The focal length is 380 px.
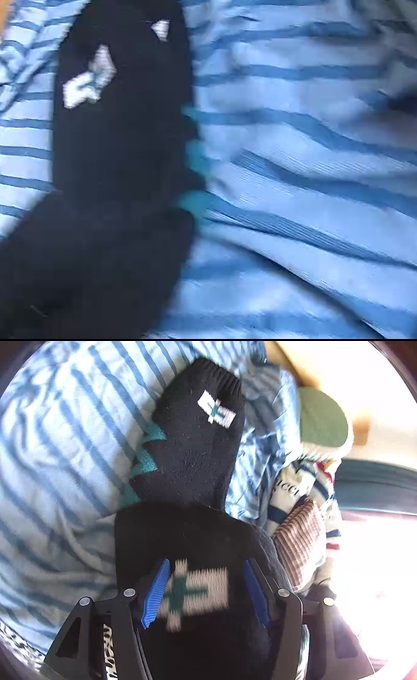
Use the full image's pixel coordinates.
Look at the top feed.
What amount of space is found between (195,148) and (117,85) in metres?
0.10

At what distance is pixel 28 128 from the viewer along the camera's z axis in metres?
0.46

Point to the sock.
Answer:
[117, 117]

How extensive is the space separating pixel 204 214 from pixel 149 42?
0.552ft

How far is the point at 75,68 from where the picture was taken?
1.201ft

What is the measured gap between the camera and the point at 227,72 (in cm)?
29.2

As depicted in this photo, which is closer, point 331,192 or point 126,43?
point 331,192

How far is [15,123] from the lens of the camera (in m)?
0.48

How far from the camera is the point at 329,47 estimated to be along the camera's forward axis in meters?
0.25

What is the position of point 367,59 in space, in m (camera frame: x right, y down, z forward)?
(0.099, -0.078, 0.227)

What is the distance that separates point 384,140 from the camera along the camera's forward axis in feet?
0.66

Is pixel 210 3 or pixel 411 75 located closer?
pixel 411 75

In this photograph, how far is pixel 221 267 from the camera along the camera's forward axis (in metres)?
0.23

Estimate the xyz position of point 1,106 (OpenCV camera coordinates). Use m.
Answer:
(-0.308, -0.114, 0.510)

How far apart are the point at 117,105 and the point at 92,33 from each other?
11.6cm

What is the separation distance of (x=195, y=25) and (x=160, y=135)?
0.428 ft

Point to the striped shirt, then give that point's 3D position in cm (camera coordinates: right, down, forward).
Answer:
(364, 191), at (8.5, 0.9, 19.8)

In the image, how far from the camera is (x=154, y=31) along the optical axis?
32.4 cm

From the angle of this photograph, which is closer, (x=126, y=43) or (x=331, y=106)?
(x=331, y=106)
